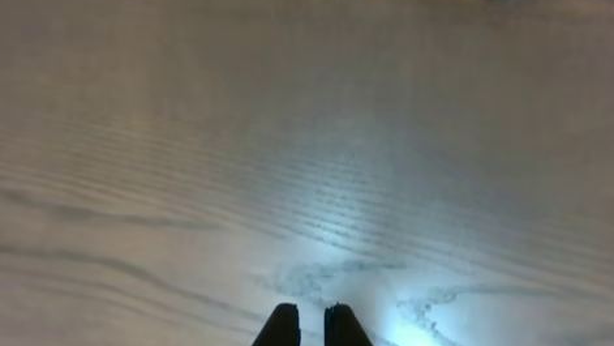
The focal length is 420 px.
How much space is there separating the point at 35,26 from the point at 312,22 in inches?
8.40

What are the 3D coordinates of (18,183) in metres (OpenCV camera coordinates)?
(-0.243, 0.009, 0.360)

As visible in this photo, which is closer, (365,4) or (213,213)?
(365,4)

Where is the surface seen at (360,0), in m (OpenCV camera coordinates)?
(0.034, -0.110, 0.272)

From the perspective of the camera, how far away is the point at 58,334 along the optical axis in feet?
1.281

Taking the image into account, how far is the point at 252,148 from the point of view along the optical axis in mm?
310

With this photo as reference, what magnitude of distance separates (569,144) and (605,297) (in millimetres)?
111

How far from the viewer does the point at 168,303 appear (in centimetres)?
35.7

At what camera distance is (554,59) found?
25.6 centimetres

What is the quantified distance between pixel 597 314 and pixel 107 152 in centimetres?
37.9

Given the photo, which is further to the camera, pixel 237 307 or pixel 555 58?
pixel 237 307

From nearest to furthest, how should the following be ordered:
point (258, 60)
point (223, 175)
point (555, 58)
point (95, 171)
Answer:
point (555, 58), point (258, 60), point (223, 175), point (95, 171)

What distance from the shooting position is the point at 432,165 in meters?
0.286

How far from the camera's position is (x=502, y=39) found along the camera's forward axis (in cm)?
25.9

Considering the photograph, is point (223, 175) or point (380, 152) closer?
point (380, 152)

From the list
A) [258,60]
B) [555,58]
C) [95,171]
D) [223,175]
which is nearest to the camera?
[555,58]

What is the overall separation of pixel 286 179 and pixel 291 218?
3.0 centimetres

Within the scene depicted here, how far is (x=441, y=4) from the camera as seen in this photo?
0.262m

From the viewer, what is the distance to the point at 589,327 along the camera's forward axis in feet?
0.946

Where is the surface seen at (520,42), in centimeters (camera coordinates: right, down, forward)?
(13.2, -8.0, 25.8)

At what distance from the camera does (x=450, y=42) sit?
26.6 cm

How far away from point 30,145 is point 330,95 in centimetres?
25.1

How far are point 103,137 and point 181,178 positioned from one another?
71mm
